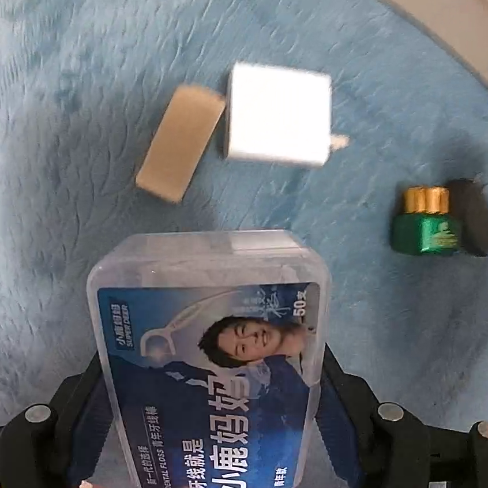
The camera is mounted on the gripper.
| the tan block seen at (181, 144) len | 2.4 inches |
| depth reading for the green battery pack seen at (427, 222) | 7.2 inches |
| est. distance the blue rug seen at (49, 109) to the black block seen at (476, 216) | 11.5 inches |
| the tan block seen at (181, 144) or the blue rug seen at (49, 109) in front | the tan block |
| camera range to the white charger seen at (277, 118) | 6.9 inches |
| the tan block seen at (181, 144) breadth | 1.0 inches |
